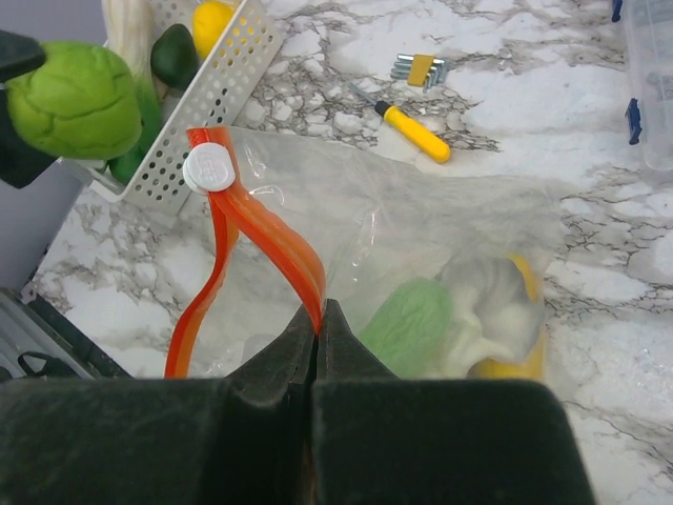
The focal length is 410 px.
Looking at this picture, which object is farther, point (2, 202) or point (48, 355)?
point (2, 202)

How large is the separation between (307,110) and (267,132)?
55 mm

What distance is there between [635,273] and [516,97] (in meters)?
0.187

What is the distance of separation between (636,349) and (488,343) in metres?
0.115

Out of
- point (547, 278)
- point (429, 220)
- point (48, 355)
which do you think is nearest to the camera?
point (547, 278)

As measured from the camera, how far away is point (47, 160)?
0.272 metres

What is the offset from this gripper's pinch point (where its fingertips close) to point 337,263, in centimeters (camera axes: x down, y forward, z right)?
(-1.1, 24.9, 0.4)

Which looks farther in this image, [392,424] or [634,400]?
[634,400]

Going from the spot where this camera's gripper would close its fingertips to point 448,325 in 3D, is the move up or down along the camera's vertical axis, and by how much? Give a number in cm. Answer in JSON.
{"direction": "down", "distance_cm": 3.0}

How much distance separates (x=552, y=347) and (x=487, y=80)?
258mm

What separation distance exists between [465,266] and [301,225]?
0.173m

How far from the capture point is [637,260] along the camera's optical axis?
1.016 feet

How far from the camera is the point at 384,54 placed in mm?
460

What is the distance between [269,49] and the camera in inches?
20.17

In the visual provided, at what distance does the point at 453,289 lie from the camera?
0.308 metres

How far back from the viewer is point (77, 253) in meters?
0.583

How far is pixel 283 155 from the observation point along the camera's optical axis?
0.471 metres

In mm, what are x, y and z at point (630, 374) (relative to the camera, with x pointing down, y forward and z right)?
(85, 292, 209)

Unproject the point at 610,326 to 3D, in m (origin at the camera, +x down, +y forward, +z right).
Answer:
(0.054, 0.305, 0.203)

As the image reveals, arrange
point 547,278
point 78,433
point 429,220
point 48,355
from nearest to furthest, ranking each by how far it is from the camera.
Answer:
point 78,433
point 547,278
point 429,220
point 48,355

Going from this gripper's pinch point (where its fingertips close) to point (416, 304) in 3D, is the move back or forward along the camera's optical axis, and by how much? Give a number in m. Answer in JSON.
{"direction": "forward", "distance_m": 0.137}

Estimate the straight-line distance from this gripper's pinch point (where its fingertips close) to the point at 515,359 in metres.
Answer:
0.192

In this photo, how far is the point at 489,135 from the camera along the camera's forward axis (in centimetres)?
38.5

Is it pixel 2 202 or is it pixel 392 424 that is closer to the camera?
pixel 392 424

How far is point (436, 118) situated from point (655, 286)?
0.237 m

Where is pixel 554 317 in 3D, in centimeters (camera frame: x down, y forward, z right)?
(4.9, 32.1, 16.9)

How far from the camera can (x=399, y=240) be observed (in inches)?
15.11
